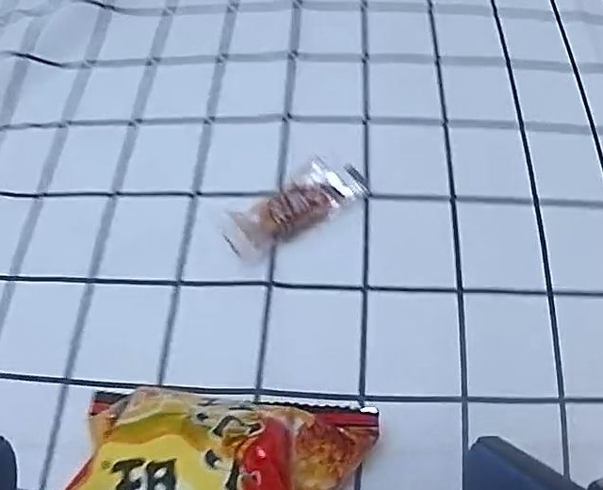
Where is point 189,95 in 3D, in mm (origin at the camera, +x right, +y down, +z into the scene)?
(-55, -75, 345)

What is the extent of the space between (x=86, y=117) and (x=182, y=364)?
0.151m

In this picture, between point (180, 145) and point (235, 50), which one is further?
point (235, 50)

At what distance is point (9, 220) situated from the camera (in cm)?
30.6

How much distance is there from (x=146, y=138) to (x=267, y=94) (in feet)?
0.207

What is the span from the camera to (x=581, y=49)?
0.356m

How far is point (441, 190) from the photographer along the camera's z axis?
0.303 meters

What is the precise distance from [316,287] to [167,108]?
12.8cm

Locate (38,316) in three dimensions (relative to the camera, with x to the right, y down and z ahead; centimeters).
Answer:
(-10.9, 2.9, 27.5)

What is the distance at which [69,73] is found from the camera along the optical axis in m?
0.363

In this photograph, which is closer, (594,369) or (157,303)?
(594,369)

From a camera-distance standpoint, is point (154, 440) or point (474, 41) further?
point (474, 41)

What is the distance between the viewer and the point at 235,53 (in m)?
0.363

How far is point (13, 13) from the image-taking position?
15.40 inches

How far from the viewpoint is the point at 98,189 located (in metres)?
0.313

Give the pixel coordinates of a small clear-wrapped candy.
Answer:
[294, 208]

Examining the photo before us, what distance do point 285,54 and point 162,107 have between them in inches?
2.80

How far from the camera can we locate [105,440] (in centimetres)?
18.4
